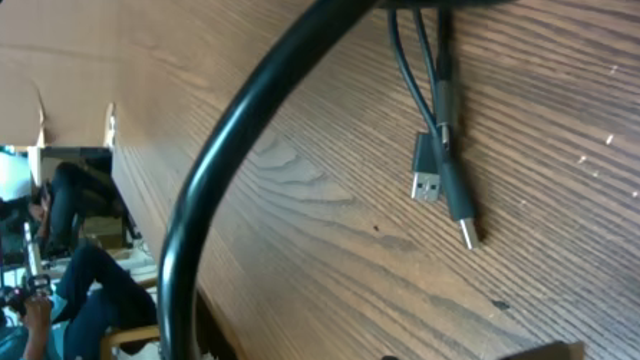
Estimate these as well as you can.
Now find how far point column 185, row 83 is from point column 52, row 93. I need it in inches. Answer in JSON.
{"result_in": 13.1}
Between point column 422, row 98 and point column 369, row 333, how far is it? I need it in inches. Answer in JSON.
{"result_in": 5.2}
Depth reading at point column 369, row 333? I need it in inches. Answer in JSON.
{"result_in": 10.2}
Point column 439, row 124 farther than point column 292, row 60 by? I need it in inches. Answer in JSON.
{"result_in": 5.6}
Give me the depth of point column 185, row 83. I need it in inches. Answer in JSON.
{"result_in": 19.0}
